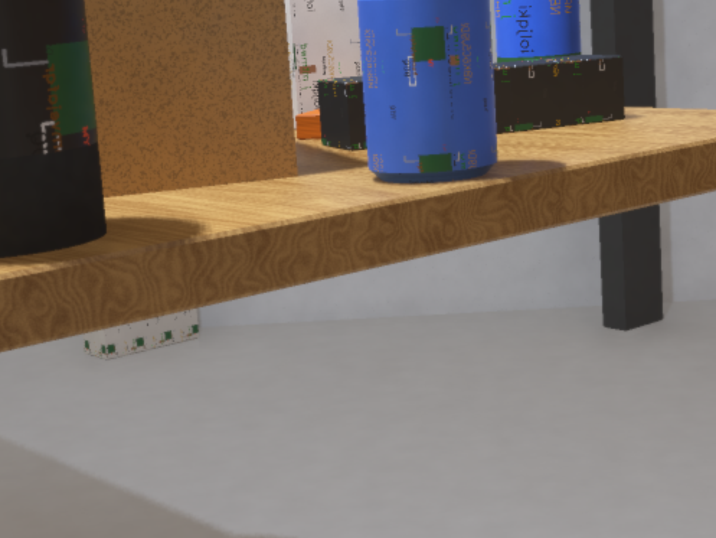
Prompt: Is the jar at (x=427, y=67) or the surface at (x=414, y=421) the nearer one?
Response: The jar at (x=427, y=67)

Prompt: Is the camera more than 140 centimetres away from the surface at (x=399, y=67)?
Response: No

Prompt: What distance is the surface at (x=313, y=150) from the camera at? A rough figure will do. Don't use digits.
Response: Ninety-one centimetres

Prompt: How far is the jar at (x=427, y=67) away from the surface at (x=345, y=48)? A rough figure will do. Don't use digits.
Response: Thirty-four centimetres

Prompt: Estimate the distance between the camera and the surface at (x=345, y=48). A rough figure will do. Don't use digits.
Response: One hundred five centimetres

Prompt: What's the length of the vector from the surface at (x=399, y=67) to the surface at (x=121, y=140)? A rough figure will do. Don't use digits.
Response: Fifteen centimetres

